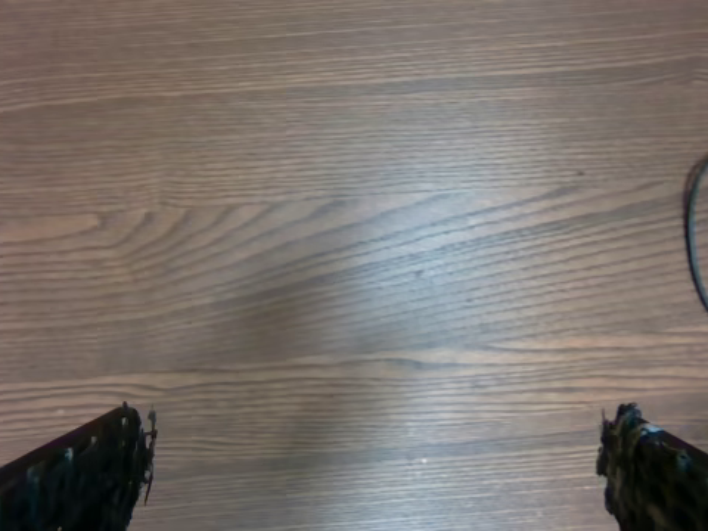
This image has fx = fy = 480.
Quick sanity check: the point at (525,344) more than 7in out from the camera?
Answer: Yes.
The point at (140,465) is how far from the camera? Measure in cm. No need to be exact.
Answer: 10cm.
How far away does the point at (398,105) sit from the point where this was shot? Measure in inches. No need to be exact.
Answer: 15in.
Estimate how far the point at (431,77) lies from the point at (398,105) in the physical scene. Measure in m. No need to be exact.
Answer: 0.04m.
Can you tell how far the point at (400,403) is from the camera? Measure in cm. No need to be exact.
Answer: 36cm.
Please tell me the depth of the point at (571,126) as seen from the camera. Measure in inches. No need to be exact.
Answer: 15in.
